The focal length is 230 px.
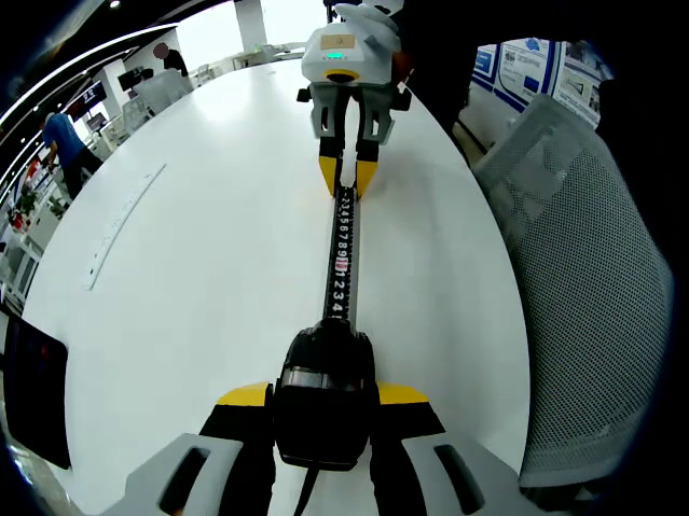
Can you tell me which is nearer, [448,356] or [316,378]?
[316,378]

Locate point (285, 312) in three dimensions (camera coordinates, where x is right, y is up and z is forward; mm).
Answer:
(-50, -46, 186)

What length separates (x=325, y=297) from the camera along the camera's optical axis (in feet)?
0.632

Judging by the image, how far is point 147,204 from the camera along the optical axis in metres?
0.285

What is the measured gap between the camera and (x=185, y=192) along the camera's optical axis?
0.944 ft

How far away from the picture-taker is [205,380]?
0.148 meters

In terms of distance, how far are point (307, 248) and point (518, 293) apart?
0.760 ft

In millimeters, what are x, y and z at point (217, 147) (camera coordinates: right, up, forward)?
(-246, 225, 365)

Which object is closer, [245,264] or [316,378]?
[316,378]

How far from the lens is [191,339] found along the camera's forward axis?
16.7cm

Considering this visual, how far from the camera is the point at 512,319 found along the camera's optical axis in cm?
18.0

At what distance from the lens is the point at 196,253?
0.723 feet

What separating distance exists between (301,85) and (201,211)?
0.626 meters

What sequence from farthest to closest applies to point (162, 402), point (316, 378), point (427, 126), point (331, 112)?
1. point (427, 126)
2. point (331, 112)
3. point (162, 402)
4. point (316, 378)

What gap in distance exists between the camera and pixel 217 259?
21.6 centimetres

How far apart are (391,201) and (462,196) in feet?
0.343

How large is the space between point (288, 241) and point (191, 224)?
0.143 meters
